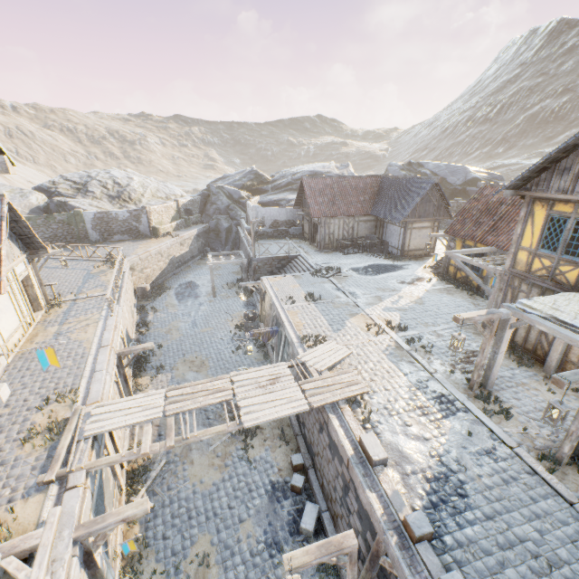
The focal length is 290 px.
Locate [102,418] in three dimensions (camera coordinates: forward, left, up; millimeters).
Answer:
(8438, 5445, -3757)

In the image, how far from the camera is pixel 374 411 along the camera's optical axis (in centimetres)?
895

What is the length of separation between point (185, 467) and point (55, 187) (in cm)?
3658

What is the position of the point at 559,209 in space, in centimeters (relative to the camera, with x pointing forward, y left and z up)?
(984, -918, 272)

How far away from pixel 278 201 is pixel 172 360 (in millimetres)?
26755

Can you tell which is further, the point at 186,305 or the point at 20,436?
the point at 186,305

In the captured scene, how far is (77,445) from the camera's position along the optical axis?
7.79m

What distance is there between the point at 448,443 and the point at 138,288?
2365 centimetres

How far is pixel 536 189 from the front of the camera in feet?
33.5

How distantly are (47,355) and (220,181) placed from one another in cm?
4523

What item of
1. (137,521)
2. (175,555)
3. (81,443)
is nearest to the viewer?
(81,443)

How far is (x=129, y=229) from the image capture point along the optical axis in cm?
3009

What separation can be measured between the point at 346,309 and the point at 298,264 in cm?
937

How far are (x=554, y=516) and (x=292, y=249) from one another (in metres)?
22.3

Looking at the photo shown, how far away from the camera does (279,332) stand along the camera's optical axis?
15648 mm

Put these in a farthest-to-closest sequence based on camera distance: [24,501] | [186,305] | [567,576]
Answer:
[186,305], [24,501], [567,576]

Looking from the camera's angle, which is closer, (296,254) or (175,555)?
(175,555)

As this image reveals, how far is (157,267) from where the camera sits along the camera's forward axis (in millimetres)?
27234

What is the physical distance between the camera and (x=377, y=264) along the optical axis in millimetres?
21953

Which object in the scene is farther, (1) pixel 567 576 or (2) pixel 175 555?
(2) pixel 175 555

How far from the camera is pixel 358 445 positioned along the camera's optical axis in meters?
7.77

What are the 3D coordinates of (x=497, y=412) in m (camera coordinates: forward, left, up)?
(8.75, -6.28, -3.73)

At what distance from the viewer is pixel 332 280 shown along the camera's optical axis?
1881cm
